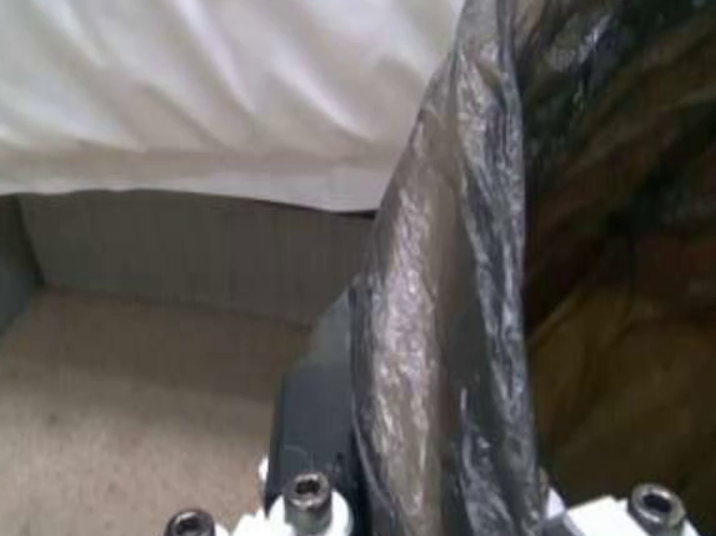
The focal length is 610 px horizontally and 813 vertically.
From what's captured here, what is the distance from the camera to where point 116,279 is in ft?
2.691

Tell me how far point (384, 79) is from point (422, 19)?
0.141ft

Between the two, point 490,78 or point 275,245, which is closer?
point 490,78

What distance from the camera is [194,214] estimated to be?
29.63 inches

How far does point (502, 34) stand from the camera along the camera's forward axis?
141mm

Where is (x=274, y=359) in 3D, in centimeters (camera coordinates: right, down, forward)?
(-10.5, 8.7, 75.9)

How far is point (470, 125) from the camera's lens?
0.128 metres

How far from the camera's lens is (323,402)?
119 millimetres

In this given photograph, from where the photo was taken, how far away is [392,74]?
0.463 meters

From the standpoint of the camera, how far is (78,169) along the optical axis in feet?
1.899

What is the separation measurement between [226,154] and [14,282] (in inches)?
17.10

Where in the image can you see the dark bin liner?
(455,374)

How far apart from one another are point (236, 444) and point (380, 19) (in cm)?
38.9

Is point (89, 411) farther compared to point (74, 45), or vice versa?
point (89, 411)

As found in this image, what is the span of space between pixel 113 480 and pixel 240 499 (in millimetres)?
143

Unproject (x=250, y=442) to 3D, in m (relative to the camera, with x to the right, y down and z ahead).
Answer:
(-0.120, 0.148, 0.674)

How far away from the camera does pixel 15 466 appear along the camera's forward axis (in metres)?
0.645

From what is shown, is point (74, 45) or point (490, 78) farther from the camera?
point (74, 45)
